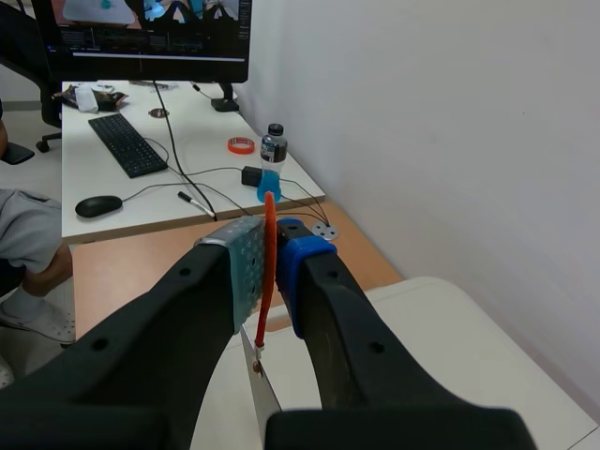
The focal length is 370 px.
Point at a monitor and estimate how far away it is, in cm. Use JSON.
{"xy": [151, 38], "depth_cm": 113.8}
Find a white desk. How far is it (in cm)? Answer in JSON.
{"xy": [202, 141], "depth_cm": 128.2}
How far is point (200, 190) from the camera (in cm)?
104.2
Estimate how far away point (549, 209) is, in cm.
57.3
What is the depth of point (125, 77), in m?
1.175
